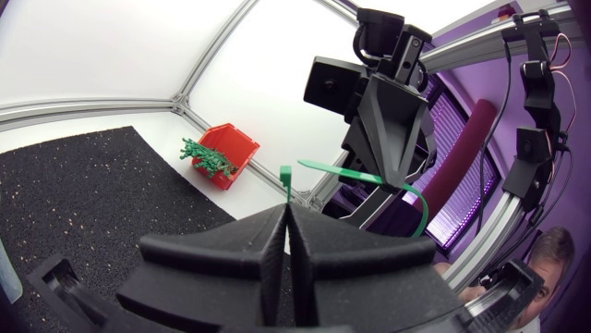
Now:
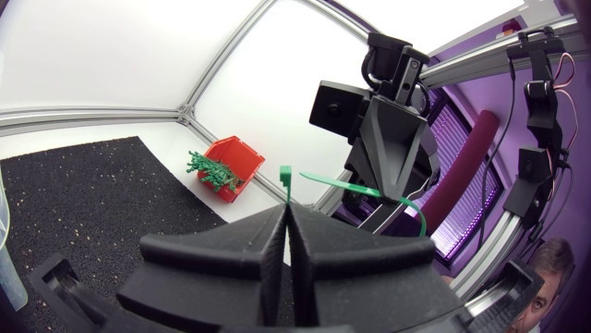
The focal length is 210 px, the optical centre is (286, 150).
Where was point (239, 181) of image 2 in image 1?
[234, 168]
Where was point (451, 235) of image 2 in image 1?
[449, 224]
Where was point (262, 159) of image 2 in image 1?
[257, 145]
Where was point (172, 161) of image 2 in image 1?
[167, 150]
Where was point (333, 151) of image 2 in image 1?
[329, 138]
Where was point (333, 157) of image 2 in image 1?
[329, 143]
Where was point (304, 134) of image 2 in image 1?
[299, 122]
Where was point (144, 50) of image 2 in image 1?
[137, 40]
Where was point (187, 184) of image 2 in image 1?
[181, 171]
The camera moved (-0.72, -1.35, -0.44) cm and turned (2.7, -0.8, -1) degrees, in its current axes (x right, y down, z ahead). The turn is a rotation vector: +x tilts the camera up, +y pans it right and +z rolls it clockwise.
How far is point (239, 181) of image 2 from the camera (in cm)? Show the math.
Same point in image 1: (234, 168)
Lens distortion: small
With the camera's turn undone = (234, 168) rotated by (-2.7, 0.8, 1) degrees = (236, 177)
Disparity in y = 177 − 181 = -4 px, too small to triangulate
Depth ≈ 70.9 cm
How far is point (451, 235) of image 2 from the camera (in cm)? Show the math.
Same point in image 1: (449, 224)
Lens distortion: too large to triangulate
Depth ≈ 245.6 cm
